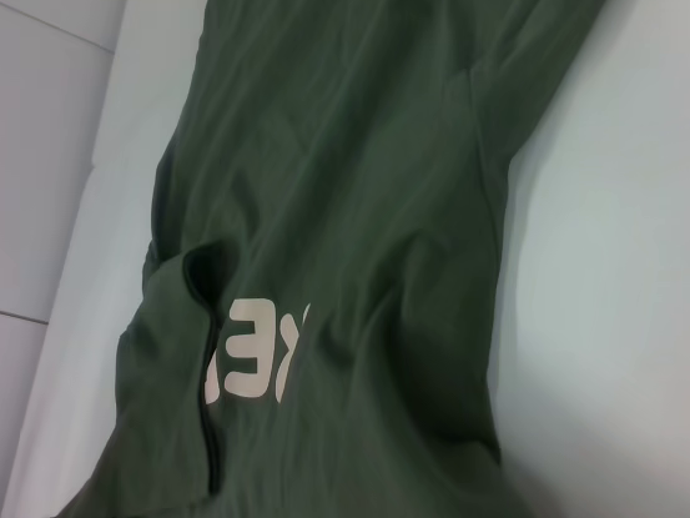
How far apart, point to point, are point (461,306) and point (349,382)? Answer in cm. Digits only.
Answer:
6.0
how about point (461,306), is it farther than 20 centimetres from the camera
Answer:
Yes.
I want to know how far point (164,249) is from the camera. Answer in cm. Digits only.
Answer:
59.1
Taking point (349,382) as the reference, how far behind it is point (196,181) in depth? Answer in cm. Digits only.
Answer:
26.6
In this picture, how far from the camera is point (277,382)? Answer in cm. Digits only.
Answer:
38.0
I need to know: is point (195,396) over 20 centimetres from the camera?
Answer:
Yes.
Can you measure point (164,249) to point (245,287)? Answer in cm. Digits only.
Answer:
18.7
